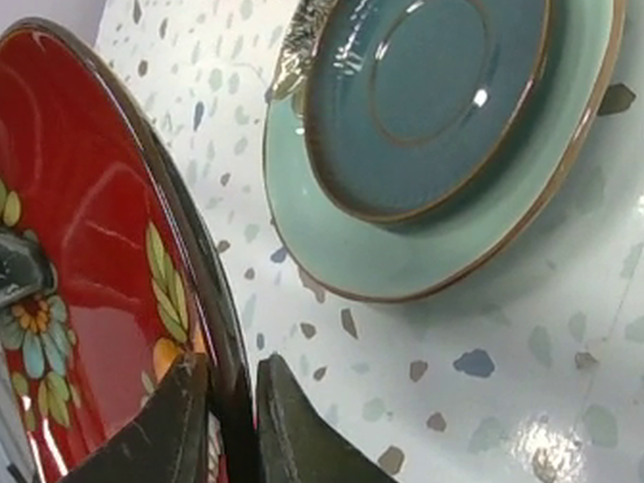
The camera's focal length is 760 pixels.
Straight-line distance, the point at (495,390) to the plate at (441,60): 13.9cm.
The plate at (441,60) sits 33.0cm from the camera.
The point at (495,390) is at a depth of 29.4cm.
